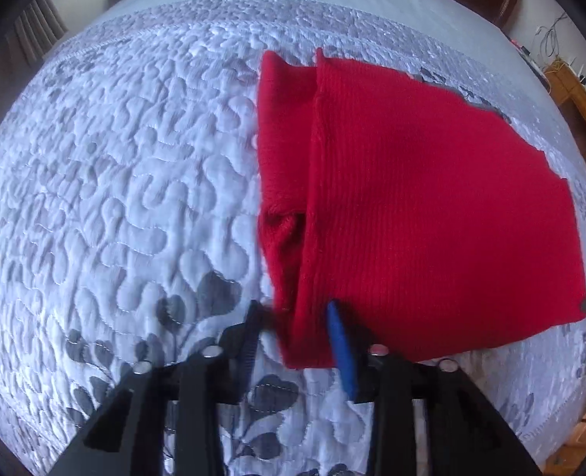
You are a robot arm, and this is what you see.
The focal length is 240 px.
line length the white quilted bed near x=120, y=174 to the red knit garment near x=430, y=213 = 216 mm
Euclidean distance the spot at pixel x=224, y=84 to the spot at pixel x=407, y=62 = 249 mm
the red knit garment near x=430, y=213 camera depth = 134 mm
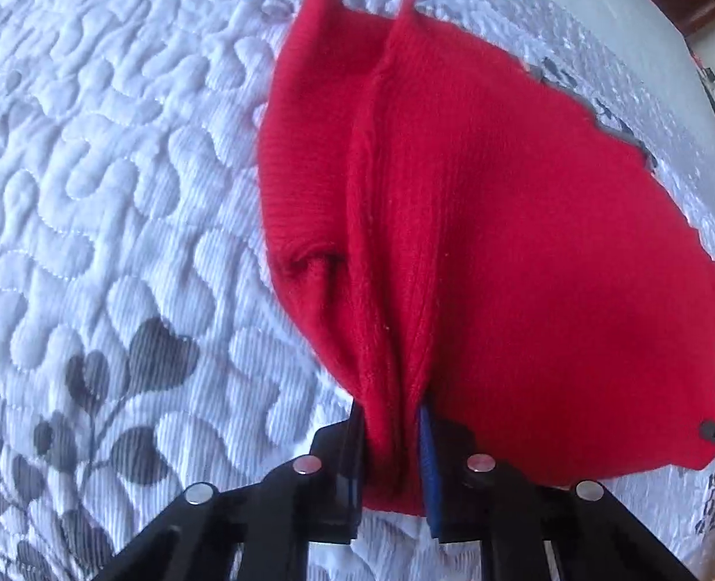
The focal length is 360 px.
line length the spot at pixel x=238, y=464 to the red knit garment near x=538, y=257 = 160 mm
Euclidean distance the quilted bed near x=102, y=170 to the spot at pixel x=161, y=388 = 88 mm
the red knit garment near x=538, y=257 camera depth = 159 mm
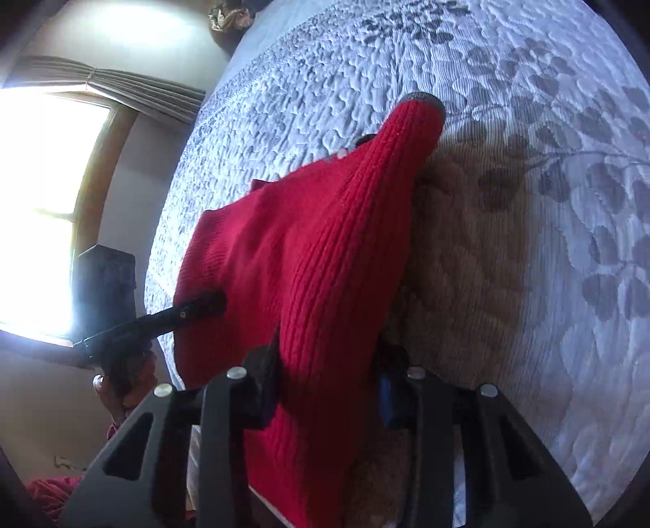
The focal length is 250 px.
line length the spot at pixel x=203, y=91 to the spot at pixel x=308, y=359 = 1543 mm
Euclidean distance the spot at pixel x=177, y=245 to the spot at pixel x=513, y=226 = 558 mm
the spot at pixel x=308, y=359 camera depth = 92 mm
